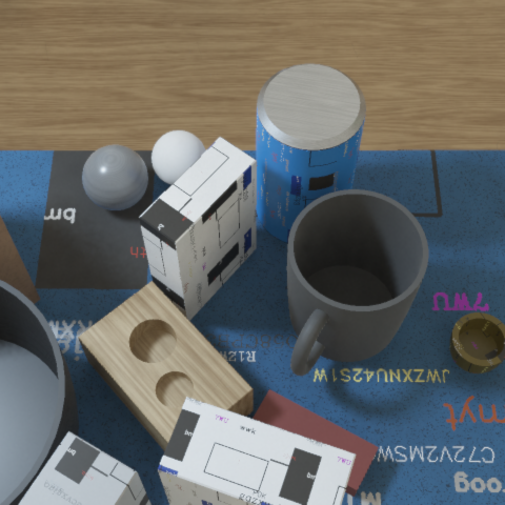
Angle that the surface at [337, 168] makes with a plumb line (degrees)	0°
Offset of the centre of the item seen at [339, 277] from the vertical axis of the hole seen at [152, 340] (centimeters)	13.0 cm
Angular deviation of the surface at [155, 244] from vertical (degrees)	0°
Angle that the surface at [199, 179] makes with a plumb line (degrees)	90°
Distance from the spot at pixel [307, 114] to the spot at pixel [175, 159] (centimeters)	12.6 cm
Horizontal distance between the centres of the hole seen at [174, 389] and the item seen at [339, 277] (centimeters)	13.0 cm
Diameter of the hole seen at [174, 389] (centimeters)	2.3 cm
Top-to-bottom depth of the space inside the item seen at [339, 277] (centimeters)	8.5 cm
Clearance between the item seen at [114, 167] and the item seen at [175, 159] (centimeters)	0.6 cm
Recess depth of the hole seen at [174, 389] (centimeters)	0.7 cm
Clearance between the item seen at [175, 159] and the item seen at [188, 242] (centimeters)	3.7 cm
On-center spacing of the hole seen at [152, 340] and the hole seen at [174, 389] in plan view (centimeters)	3.5 cm
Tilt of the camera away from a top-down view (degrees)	29°
